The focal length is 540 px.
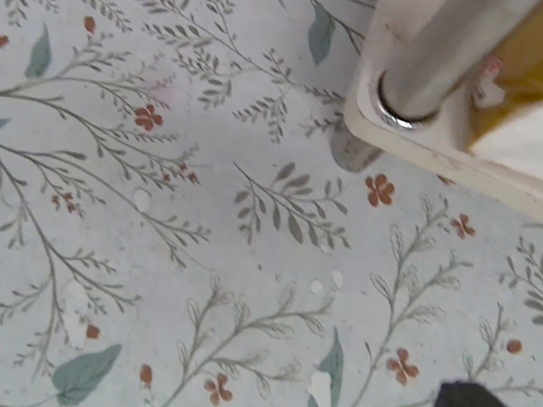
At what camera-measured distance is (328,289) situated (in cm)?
27.6

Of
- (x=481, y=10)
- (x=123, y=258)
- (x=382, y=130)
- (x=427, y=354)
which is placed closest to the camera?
(x=481, y=10)

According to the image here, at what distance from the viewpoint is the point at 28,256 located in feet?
0.815

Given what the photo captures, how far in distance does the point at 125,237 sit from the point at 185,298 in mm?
39

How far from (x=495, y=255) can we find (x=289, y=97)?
128mm

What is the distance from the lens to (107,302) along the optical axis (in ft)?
0.826

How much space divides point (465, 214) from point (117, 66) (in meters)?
0.197

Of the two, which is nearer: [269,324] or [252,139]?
[269,324]

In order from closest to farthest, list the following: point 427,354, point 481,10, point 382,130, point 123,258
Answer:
point 481,10 < point 382,130 < point 123,258 < point 427,354

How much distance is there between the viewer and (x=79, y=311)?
24.8 cm

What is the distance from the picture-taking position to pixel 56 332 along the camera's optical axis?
0.244 metres

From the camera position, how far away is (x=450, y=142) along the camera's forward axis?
23.6 cm

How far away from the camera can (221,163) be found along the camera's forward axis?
28.0cm

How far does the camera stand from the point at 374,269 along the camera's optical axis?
284mm

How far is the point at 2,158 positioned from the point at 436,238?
0.221 metres

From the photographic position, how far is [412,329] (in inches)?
11.03

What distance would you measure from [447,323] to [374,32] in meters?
0.135

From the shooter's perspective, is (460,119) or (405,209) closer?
(460,119)

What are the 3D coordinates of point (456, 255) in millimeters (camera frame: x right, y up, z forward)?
(90, -22, 295)

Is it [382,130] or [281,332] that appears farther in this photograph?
[281,332]

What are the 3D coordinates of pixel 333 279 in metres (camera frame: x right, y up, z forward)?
(0.028, -0.032, 0.278)

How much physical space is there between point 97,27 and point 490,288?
240 mm

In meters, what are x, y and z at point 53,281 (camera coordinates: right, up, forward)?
(-0.101, -0.033, 0.248)
